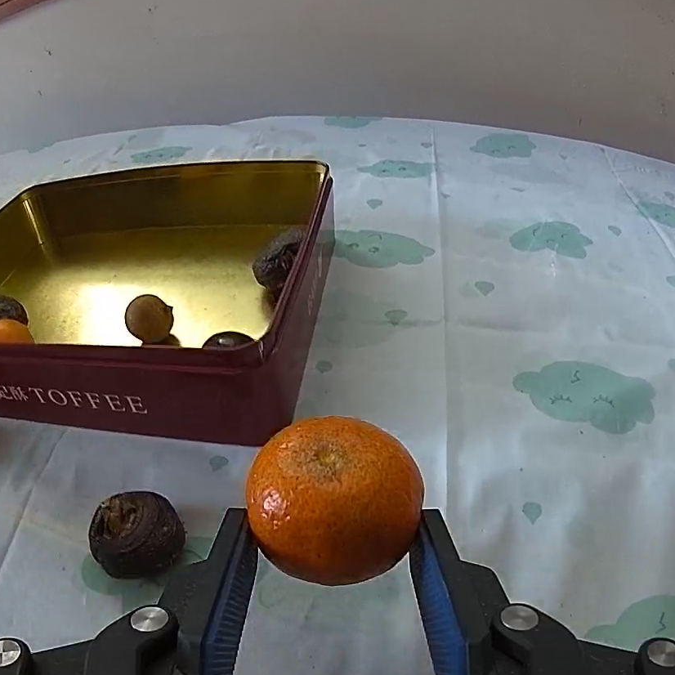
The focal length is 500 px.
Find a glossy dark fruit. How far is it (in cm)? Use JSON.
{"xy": [274, 265], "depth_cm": 24.8}
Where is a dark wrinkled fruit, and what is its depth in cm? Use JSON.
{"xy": [137, 531], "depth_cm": 15.6}
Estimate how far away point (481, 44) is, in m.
0.485
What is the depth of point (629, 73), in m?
0.457
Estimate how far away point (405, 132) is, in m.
0.450
